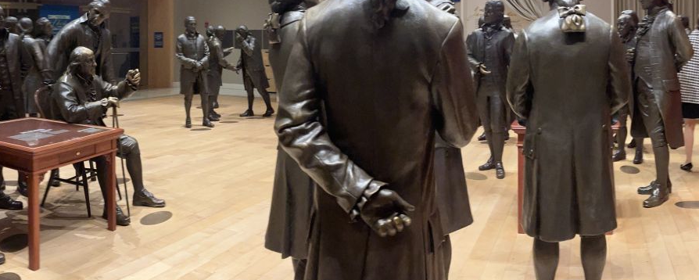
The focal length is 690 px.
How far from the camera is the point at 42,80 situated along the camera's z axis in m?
6.00

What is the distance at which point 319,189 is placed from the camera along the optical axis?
5.38ft

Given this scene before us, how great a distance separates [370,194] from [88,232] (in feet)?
13.0

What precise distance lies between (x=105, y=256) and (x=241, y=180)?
2044mm

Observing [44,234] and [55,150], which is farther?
[44,234]

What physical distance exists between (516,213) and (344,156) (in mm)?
3562

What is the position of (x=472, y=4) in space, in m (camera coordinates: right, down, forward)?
(2.05, -2.23, 11.08)

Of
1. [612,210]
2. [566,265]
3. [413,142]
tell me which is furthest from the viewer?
[566,265]

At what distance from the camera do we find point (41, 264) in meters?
4.38

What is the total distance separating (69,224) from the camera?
5187mm

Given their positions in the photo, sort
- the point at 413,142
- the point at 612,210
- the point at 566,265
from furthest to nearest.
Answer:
the point at 566,265, the point at 612,210, the point at 413,142

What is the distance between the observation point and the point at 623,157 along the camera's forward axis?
6.39 m

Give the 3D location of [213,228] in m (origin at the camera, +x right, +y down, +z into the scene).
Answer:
(-0.87, 0.59, 4.95)

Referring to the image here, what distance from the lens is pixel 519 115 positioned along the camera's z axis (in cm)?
295

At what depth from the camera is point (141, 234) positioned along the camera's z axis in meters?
4.91

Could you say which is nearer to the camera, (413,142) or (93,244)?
(413,142)

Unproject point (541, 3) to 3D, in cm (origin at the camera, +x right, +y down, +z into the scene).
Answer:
(314, -222, 1080)

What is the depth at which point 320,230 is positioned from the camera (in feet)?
5.45

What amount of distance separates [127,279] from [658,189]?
3.54 meters

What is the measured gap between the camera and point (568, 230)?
278 cm

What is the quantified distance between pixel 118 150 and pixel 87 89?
1.59 feet

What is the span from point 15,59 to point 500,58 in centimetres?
387

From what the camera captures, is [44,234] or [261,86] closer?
[44,234]
